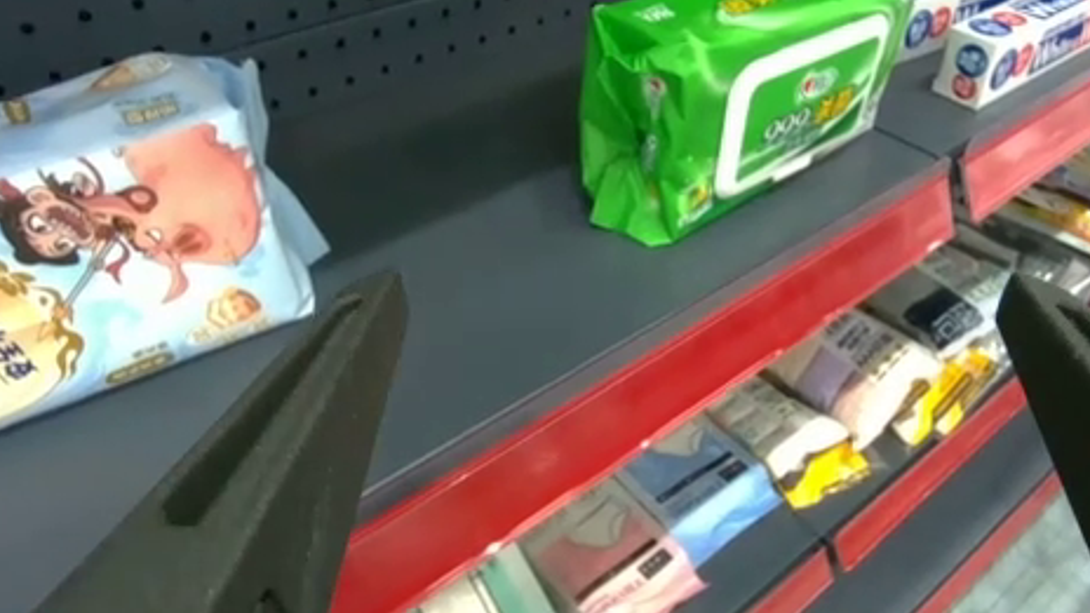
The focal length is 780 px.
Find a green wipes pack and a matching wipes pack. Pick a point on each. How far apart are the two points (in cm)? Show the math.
Green wipes pack: at (757, 69), depth ≈ 35.0 cm
Matching wipes pack: at (62, 247), depth ≈ 28.6 cm
Offset across the image ≈ 28.1 cm
Depth offset = 35.0 - 28.6 = 6.4 cm
Straight-line distance = √(offset across the image² + depth offset²) = √(28.1² + 6.4²) = 28.8 cm
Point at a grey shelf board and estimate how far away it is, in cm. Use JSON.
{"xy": [487, 306], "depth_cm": 36.5}
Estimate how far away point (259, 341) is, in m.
0.354
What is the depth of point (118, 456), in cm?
30.8
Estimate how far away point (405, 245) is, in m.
0.404
